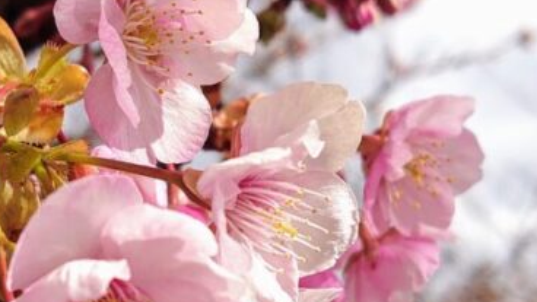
Please tell me the depth of the blossom stem at (145,174) as seen from the camera.
It's roughly 17.6 centimetres from the lens.
